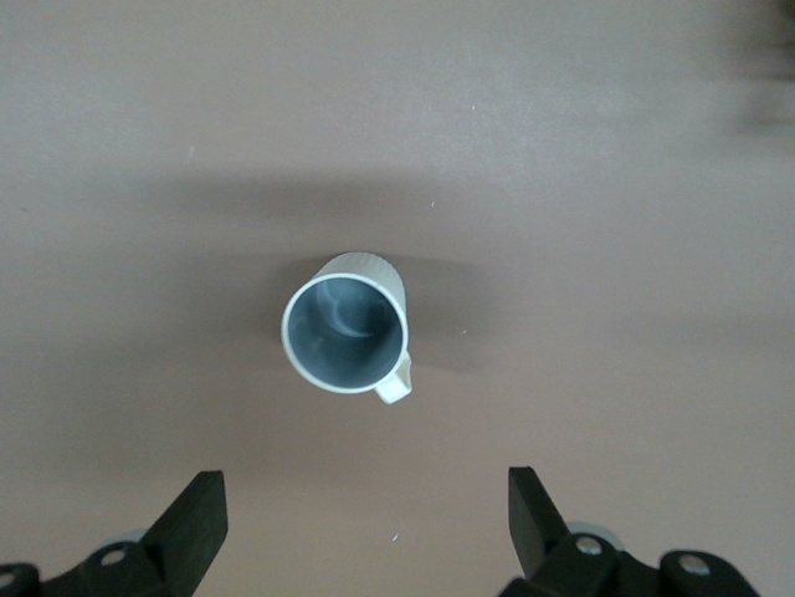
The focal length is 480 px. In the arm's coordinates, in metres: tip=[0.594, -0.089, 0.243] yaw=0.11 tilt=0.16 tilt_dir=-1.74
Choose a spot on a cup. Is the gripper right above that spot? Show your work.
Cup: at (347, 330)
Where the gripper would land: (397, 293)
Error right in the picture ≈ -0.043 m
Error up in the picture ≈ -0.032 m
Picture right, in the arm's axes = (cos(yaw), sin(yaw)) = (cos(0.11), sin(0.11)) = (0.994, 0.110)
Picture up, in the arm's axes = (-sin(yaw), cos(yaw)) = (-0.110, 0.994)
Move = error right × picture right + error up × picture up = -0.043 × (0.994, 0.110) + (-0.032) × (-0.110, 0.994) = (-0.039, -0.037) m
New position = tip + move = (0.594, -0.089) + (-0.039, -0.037) = (0.555, -0.126) m
Distance to move = √((-0.039)² + (-0.037)²) = 0.054 m
Lined up (within 0.02 m)? 0.054 ≥ 0.02, so no
